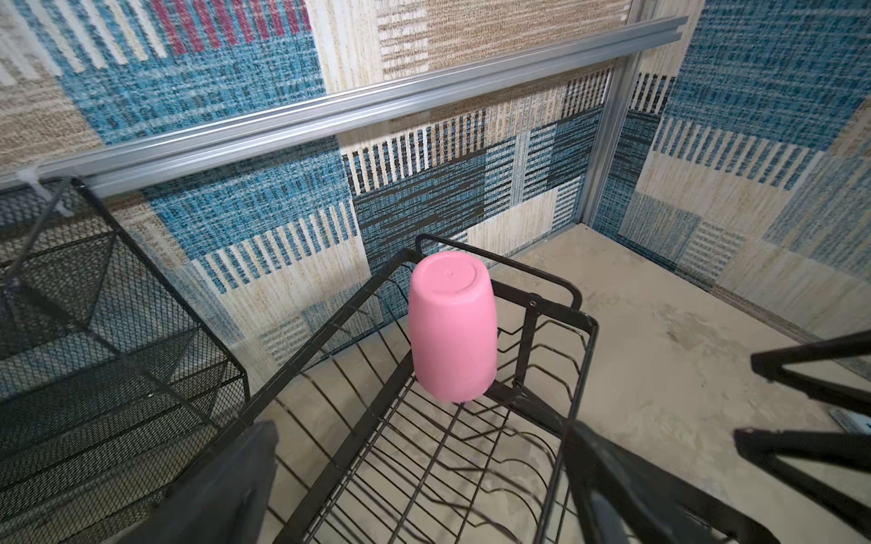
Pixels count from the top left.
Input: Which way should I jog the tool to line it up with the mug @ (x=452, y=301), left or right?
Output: right
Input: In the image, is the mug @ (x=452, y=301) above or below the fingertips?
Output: above
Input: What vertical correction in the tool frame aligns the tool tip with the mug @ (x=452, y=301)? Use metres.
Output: down by 0.026
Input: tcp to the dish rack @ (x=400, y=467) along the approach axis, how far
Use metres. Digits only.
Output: 0.183
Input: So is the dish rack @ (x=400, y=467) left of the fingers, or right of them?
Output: left
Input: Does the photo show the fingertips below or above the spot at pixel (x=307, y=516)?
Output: above
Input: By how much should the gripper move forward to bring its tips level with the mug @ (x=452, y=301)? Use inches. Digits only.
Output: 4.4
